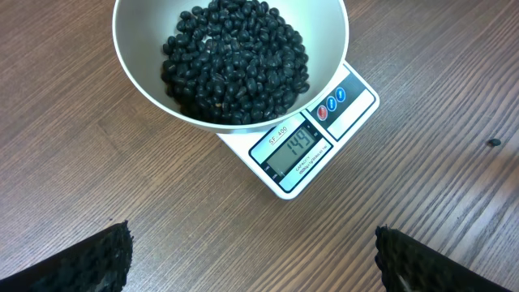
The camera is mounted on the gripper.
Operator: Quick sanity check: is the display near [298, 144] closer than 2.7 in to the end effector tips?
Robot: No.
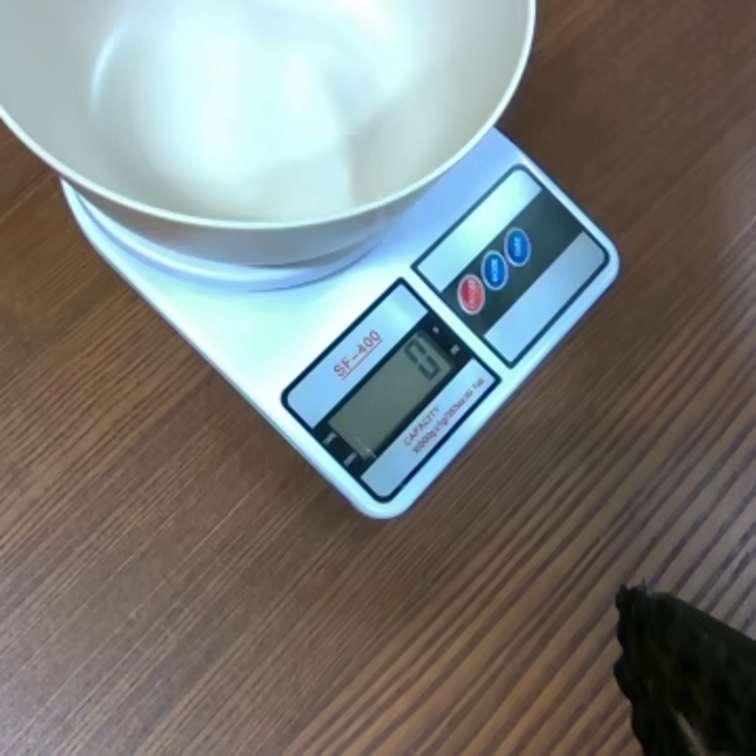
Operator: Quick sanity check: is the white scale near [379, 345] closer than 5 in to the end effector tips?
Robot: No.
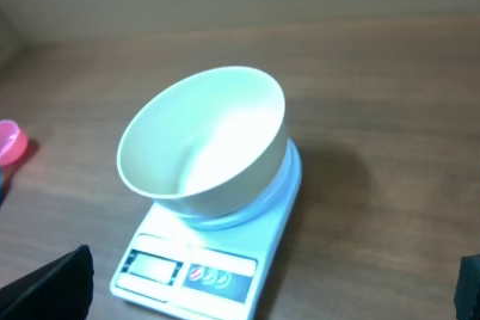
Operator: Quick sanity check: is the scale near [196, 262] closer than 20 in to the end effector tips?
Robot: Yes.
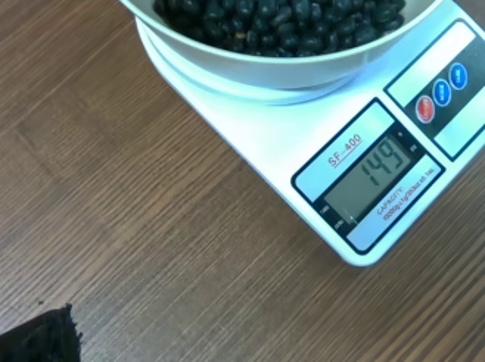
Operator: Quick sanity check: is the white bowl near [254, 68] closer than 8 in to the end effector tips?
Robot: Yes.
